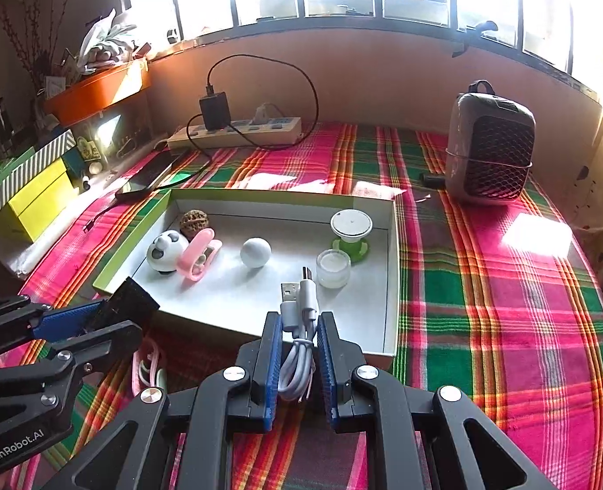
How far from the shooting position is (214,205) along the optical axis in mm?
285

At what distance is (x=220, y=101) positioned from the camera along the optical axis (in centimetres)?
42.5

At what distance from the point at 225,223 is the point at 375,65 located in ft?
1.29

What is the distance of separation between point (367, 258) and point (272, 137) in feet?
0.95

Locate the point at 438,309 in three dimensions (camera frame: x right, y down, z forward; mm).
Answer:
(108, 50, 191)

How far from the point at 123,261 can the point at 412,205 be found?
0.31 meters

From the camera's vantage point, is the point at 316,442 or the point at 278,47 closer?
the point at 316,442

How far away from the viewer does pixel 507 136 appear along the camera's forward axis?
214 millimetres

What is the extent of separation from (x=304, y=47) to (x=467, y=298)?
48.6 centimetres

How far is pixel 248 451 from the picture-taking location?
0.419 feet

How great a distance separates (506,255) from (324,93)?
1.392 feet

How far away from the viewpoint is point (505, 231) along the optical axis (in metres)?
0.25

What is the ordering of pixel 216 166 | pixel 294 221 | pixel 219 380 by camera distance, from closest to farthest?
1. pixel 219 380
2. pixel 294 221
3. pixel 216 166

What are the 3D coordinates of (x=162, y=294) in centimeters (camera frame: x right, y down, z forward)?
(-12.4, 4.4, 21.8)

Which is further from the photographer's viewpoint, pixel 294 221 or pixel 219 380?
pixel 294 221

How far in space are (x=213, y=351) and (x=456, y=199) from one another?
1.017ft

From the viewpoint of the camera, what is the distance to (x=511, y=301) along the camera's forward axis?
18.5 cm

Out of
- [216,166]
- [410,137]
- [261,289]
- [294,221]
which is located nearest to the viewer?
[261,289]

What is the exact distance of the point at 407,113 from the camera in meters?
0.45

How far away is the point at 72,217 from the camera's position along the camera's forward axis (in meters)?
0.35

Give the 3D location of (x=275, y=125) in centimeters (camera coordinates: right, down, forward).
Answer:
(-4.3, -20.3, 42.9)

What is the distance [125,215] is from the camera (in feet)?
1.05

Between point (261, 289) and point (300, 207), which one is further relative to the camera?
point (300, 207)
